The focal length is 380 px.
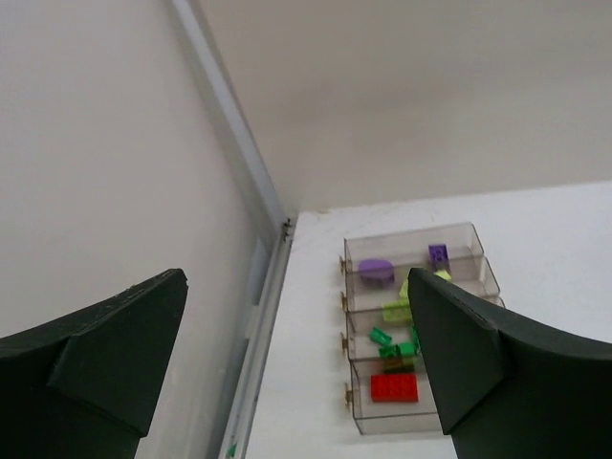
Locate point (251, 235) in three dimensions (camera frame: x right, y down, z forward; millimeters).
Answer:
(-137, 2, 900)

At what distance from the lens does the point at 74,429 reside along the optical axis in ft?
0.269

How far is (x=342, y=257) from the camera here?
0.740 m

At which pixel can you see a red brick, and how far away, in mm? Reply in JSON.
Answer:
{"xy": [394, 386], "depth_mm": 521}

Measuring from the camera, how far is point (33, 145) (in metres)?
0.345

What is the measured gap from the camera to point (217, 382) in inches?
25.50

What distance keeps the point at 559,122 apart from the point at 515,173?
0.116 metres

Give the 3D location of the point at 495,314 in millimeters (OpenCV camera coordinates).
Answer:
(46, 20, 92)

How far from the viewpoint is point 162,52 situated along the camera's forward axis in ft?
1.898

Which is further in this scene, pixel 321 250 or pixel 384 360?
pixel 321 250

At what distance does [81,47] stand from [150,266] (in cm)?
27.0

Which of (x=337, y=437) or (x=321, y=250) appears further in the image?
(x=321, y=250)

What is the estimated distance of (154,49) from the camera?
558mm

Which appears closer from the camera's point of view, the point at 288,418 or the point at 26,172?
the point at 26,172

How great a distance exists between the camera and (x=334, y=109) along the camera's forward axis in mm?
680

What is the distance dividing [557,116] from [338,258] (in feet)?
1.503

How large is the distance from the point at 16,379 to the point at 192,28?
72.5 cm

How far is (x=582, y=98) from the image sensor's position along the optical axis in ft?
2.010
